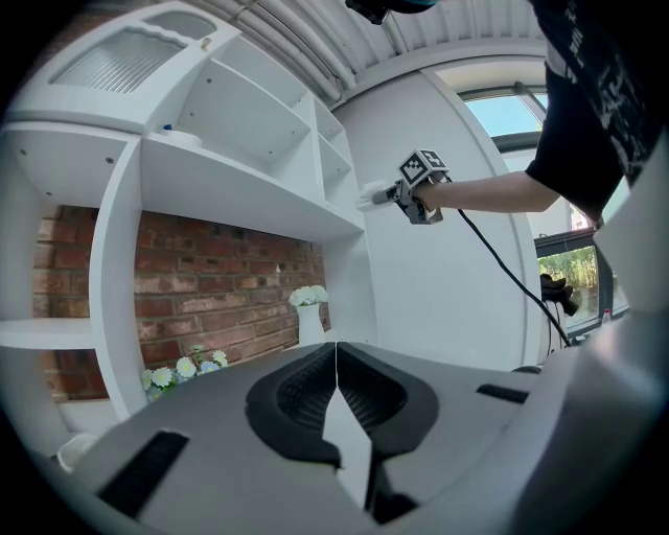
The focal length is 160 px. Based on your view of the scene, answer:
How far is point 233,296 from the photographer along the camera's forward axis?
461 millimetres

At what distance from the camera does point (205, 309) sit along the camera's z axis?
378mm

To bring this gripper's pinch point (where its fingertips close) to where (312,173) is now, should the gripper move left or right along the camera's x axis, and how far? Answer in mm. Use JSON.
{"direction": "left", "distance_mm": 76}

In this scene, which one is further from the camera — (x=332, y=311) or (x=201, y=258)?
(x=332, y=311)

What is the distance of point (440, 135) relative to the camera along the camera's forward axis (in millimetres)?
698

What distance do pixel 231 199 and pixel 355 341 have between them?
68.6 centimetres

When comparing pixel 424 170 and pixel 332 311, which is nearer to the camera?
pixel 424 170

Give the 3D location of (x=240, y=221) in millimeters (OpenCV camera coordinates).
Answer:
(-272, -134, 408)

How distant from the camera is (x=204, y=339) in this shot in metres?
0.356

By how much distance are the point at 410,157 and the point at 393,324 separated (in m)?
0.824

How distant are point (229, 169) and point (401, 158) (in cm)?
101.1

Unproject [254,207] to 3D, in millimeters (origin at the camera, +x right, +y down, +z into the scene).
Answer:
(-200, -149, 355)

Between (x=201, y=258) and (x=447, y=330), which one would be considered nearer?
(x=201, y=258)

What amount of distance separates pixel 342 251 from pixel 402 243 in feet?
1.237

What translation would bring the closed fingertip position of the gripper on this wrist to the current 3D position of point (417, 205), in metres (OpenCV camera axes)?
(0.183, -0.196, 0.217)

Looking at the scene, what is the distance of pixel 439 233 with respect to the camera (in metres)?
0.732

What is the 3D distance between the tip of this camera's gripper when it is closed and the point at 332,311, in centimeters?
64.4

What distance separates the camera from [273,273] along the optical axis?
0.609 m

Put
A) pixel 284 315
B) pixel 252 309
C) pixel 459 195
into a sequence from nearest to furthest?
pixel 459 195 → pixel 252 309 → pixel 284 315

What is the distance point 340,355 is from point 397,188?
372 millimetres

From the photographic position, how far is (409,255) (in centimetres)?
81.8

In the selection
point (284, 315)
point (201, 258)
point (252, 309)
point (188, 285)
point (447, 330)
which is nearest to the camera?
point (188, 285)

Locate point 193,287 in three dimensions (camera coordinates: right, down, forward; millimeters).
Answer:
(-403, 59, 360)

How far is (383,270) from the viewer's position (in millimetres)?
900

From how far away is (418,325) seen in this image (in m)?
0.773

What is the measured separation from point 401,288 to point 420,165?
0.687 m

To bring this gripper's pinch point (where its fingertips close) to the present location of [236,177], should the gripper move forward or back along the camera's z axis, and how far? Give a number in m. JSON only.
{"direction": "forward", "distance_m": 0.128}
